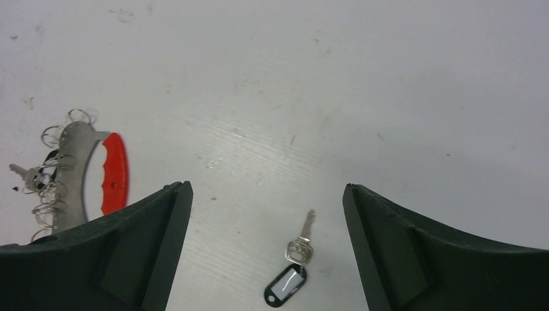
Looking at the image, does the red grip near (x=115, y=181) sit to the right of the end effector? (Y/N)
N
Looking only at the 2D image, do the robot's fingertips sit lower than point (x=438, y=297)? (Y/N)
N
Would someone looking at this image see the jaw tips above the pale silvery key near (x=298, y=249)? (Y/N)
Y
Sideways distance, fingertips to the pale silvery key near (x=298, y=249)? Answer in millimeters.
28 millimeters right
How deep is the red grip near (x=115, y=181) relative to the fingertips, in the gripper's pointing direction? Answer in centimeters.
9.5 centimeters
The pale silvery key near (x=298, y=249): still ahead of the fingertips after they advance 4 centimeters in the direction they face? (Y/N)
N
